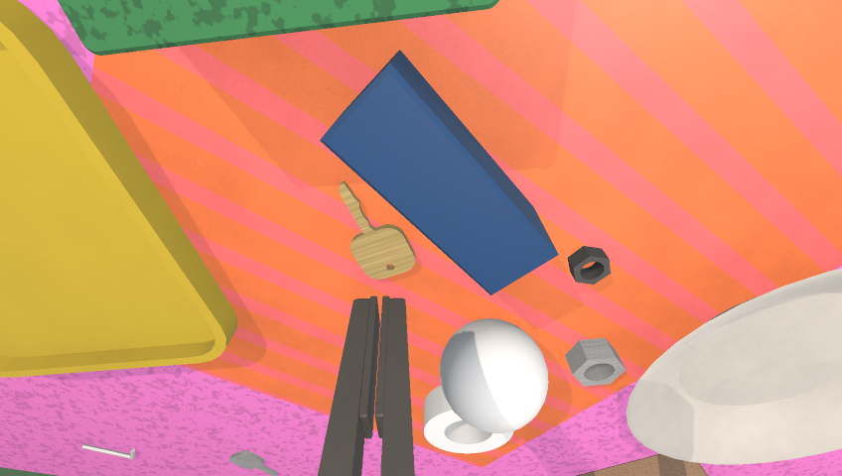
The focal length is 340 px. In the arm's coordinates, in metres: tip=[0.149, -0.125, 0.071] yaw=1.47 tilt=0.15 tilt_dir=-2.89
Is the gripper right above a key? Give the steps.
Key: pixel (377, 243)
Where the gripper would land: (393, 236)
Error right in the image ≈ -0.008 m
Error up in the image ≈ -0.004 m
Image right, in the arm's axes = (cos(yaw), sin(yaw)) = (cos(1.47), sin(1.47)) = (0.101, 0.995)
Image up, in the arm's axes = (-sin(yaw), cos(yaw)) = (-0.995, 0.101)
Move = error right × image right + error up × image up = -0.008 × (0.101, 0.995) + (-0.004) × (-0.995, 0.101) = (0.003, -0.008) m
Goal = tip + move = (0.149, -0.125) + (0.003, -0.008) = (0.152, -0.133) m
Length of the move = √(0.003² + (-0.008)²) = 0.009 m
Lined up (within 0.02 m)? 0.009 < 0.02, so yes
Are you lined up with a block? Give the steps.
Block: pixel (439, 177)
Where the gripper would land: (393, 236)
Error right in the image ≈ 0.018 m
Error up in the image ≈ 0.046 m
Image right, in the arm's axes = (cos(yaw), sin(yaw)) = (cos(1.47), sin(1.47)) = (0.101, 0.995)
Image up, in the arm's axes = (-sin(yaw), cos(yaw)) = (-0.995, 0.101)
Move = error right × image right + error up × image up = 0.018 × (0.101, 0.995) + 0.046 × (-0.995, 0.101) = (-0.044, 0.023) m
Goal = tip + move = (0.149, -0.125) + (-0.044, 0.023) = (0.105, -0.102) m
Length of the move = √((-0.044)² + 0.023²) = 0.050 m
Lined up (within 0.02 m)? 0.050 ≥ 0.02, so no
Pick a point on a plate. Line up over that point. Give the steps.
Plate: pixel (750, 381)
Where the gripper would land: (393, 236)
Error right in the image ≈ 0.221 m
Error up in the image ≈ -0.103 m
Image right, in the arm's axes = (cos(yaw), sin(yaw)) = (cos(1.47), sin(1.47)) = (0.101, 0.995)
Image up, in the arm's axes = (-sin(yaw), cos(yaw)) = (-0.995, 0.101)
Move = error right × image right + error up × image up = 0.221 × (0.101, 0.995) + (-0.103) × (-0.995, 0.101) = (0.125, 0.209) m
Goal = tip + move = (0.149, -0.125) + (0.125, 0.209) = (0.274, 0.084) m
Length of the move = √(0.125² + 0.209²) = 0.244 m
Lined up to begin with (within 0.02 m)? 0.244 ≥ 0.02, so no
